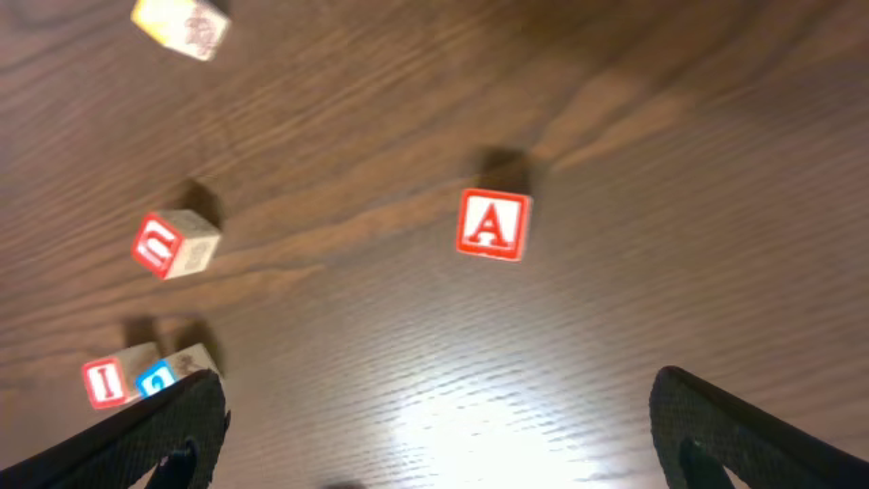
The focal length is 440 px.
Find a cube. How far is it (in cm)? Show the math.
Location: (177, 238)
Opposite edges: (159, 276), (192, 210)
Apparent size = √((192 − 159)² + (276 − 210)²) = 74 px
Real size ≈ 4.5 cm
Depth = focal length × real size ÷ apparent size = 440 × 4.5 ÷ 74 = 26.8 cm
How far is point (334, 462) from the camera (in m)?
0.275
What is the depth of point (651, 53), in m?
0.204
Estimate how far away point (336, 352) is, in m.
0.266
